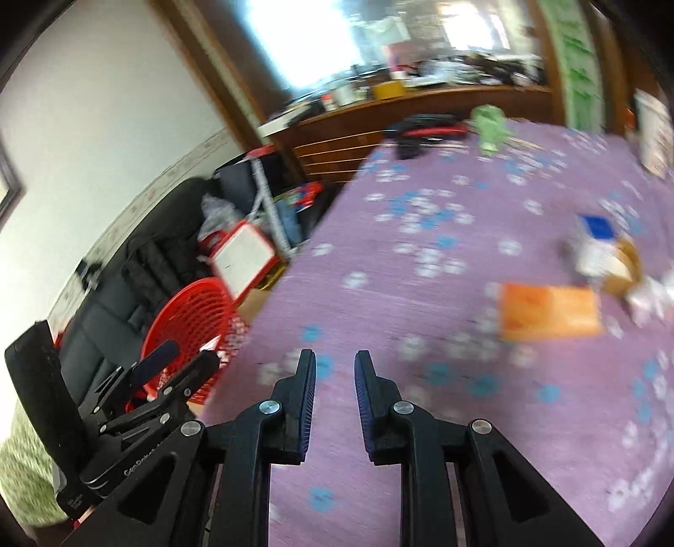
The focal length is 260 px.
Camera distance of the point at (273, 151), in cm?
110.0
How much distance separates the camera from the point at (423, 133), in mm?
460
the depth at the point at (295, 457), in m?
0.066
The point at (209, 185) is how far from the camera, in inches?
44.1
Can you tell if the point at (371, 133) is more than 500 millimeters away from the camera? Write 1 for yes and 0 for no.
1
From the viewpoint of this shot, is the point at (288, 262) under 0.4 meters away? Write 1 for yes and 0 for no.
0
